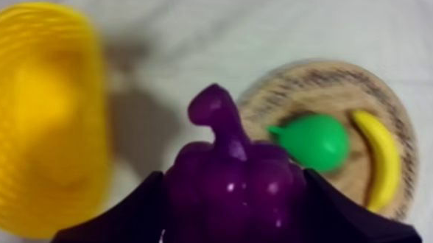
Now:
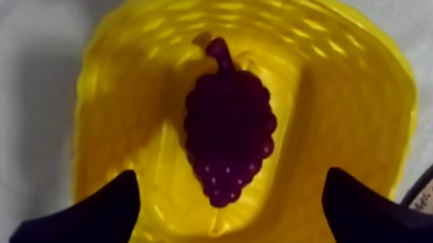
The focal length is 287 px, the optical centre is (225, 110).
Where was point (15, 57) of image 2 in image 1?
out of view
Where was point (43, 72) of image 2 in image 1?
out of view
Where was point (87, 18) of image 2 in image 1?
out of view
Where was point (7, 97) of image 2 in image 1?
out of view
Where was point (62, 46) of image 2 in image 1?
out of view
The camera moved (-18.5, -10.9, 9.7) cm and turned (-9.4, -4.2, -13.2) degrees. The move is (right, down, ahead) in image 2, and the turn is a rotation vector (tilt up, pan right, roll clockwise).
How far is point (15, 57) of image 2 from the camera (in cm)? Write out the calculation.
In image 1: out of view, so can't triangulate
Depth: about 22.2 cm
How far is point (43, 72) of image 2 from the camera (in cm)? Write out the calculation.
In image 1: out of view, so can't triangulate
Depth: about 22.7 cm
